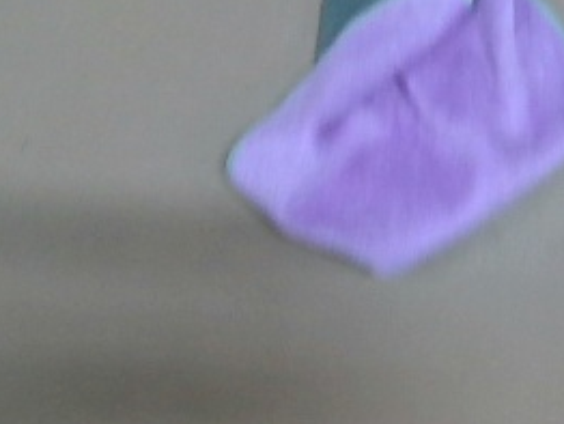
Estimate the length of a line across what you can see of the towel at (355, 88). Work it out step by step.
True span ≈ 16.9 cm
Edge pixels: (250, 129), (552, 14)
Span in pixels = √((552 − 250)² + (129 − 14)²) = 323 px
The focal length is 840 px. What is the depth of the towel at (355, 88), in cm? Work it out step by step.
Depth = focal length × true span / span in pixels = 840 × 16.9 / 323 = 44.0 cm
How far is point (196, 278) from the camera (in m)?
0.434
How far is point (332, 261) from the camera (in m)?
0.442
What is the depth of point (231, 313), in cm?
43.8
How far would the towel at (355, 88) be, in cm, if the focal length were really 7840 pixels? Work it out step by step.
Depth = focal length × true span / span in pixels = 7840 × 16.9 / 323 = 410.2 cm
